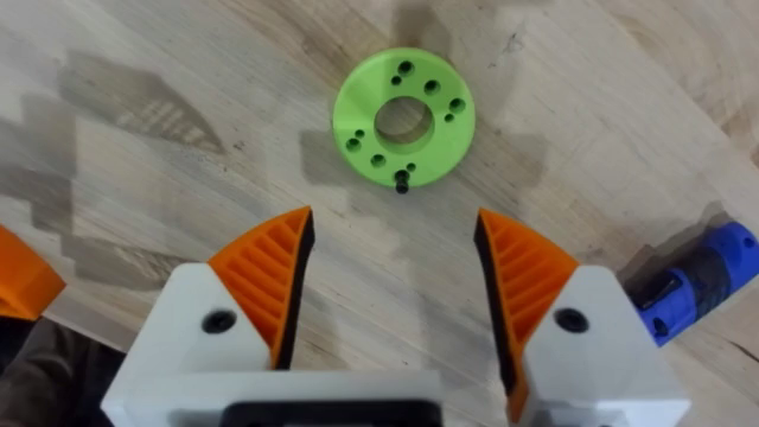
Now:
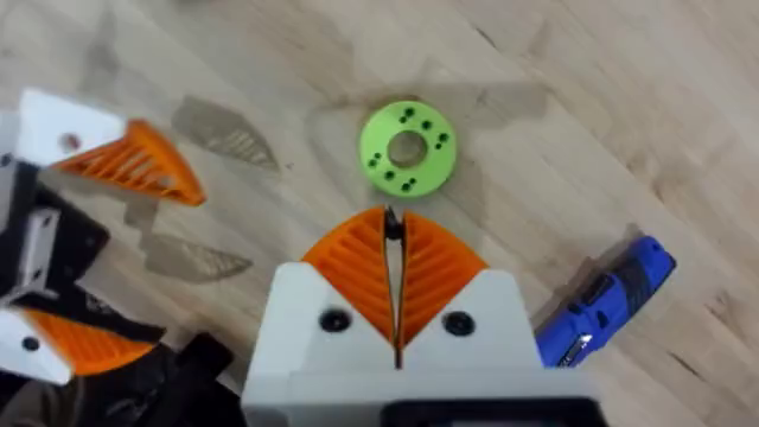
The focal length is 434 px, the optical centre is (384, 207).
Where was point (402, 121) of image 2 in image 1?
[395, 83]
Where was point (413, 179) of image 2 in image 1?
[411, 165]
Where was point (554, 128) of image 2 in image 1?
[623, 77]
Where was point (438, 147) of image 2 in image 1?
[448, 119]
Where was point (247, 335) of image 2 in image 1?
hidden
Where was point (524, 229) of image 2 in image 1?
[566, 215]
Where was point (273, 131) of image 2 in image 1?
[207, 98]
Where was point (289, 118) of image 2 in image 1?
[228, 78]
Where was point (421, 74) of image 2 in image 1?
[423, 0]
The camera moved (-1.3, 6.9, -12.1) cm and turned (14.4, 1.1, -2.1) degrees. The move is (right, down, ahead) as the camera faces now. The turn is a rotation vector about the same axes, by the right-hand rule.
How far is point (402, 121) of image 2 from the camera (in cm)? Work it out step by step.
Match in image 1: (395, 83)
Lens distortion: small
With the camera's turn undone = (395, 83) rotated by (-14.4, -1.1, 2.1) degrees = (389, 196)
Parallax in y = 196 - 121 = 75 px
Pixels from centre = 196 - 207 = -11 px
Depth = (focal length * move down - pixels from centre * move ahead) / parallax = (434 * 6.9 - (-11) * (-12.1)) / 75 = (2994.6 - 133.1) / 75 = 2861.5 / 75 = 38.2 cm
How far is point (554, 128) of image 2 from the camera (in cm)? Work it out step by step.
Match in image 1: (623, 77)
Lens distortion: small
With the camera's turn undone = (623, 77) rotated by (-14.4, -1.1, 2.1) degrees = (606, 199)
Parallax in y = 199 - 128 = 71 px
Pixels from centre = 199 - 207 = -8 px
Depth = (focal length * move down - pixels from centre * move ahead) / parallax = (434 * 6.9 - (-8) * (-12.1)) / 71 = (2994.6 - 96.8) / 71 = 2897.8 / 71 = 40.8 cm
